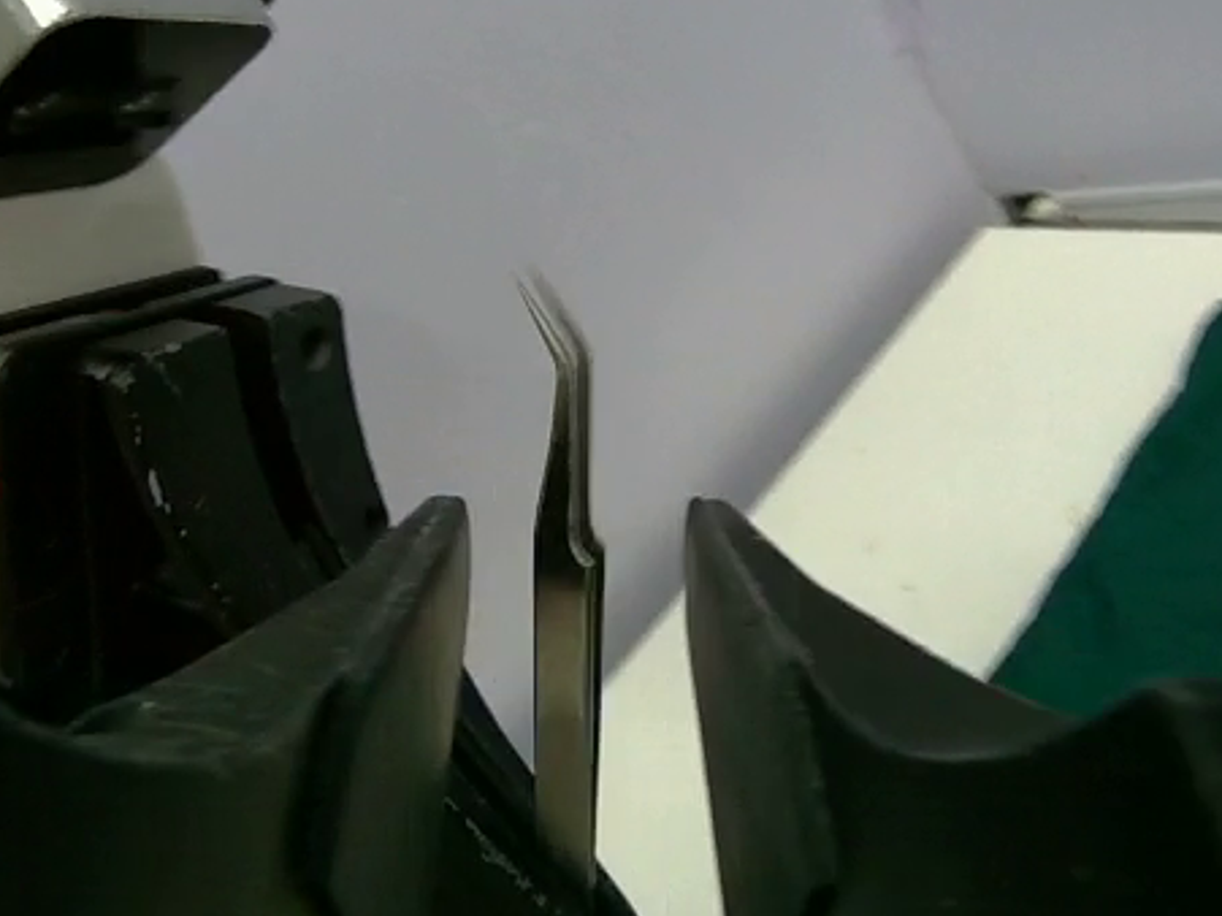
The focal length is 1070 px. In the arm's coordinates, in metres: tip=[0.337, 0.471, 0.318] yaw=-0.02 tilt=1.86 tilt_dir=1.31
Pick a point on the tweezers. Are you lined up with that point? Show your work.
Tweezers: at (564, 700)
Going straight down, the gripper lands at: (556, 504)
Offset right in the picture: about -0.017 m
Offset up in the picture: about -0.008 m
Picture right, in the arm's axes = (cos(yaw), sin(yaw)) = (cos(-0.02), sin(-0.02)) = (1.000, -0.020)
Picture up, in the arm's axes = (-sin(yaw), cos(yaw)) = (0.020, 1.000)
Move = offset right * picture right + offset up * picture up = -0.017 * (1.000, -0.020) + (-0.008) * (0.020, 1.000) = (-0.017, -0.008) m
Goal = tip + move = (0.337, 0.471) + (-0.017, -0.008) = (0.320, 0.463) m
Length of the move = sqrt((-0.017)^2 + (-0.008)^2) = 0.019 m
Lined up (within 0.02 m)? 0.019 < 0.02, so yes
